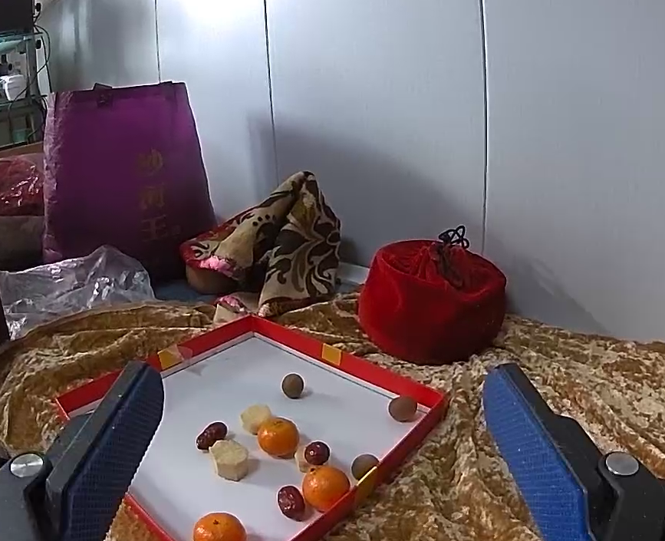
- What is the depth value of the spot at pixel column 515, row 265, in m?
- Roughly 0.567 m from the viewpoint.
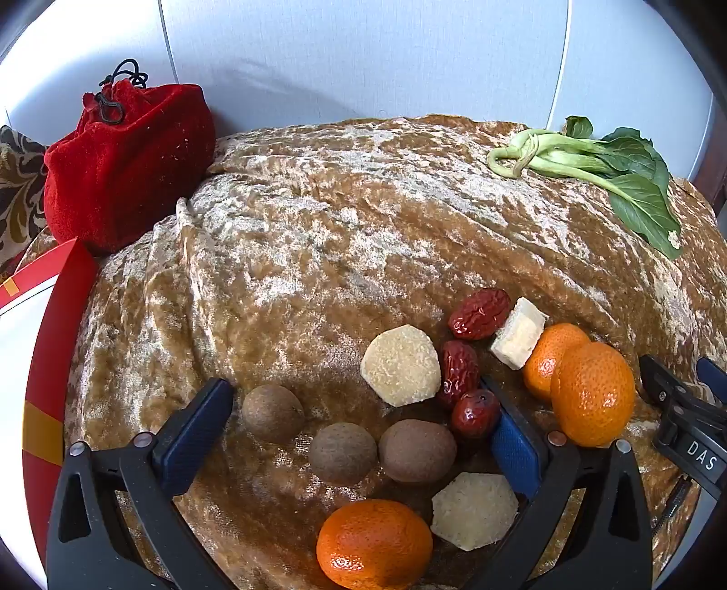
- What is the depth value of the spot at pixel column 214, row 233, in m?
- Roughly 0.137 m from the viewpoint.
